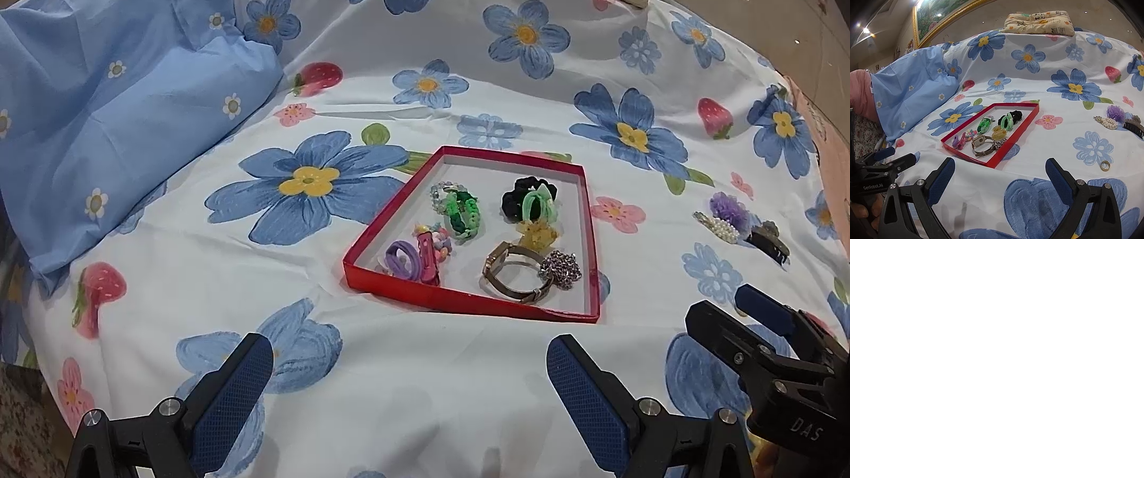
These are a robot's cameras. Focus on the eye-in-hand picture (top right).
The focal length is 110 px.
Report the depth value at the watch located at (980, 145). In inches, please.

11.7 in

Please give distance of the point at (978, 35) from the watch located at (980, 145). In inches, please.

30.3 in

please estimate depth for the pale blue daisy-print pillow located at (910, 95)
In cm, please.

61.1 cm

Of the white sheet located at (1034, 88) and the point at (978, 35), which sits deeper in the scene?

the point at (978, 35)

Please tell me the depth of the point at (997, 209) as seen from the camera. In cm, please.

12.9 cm

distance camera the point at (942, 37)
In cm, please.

87.2 cm

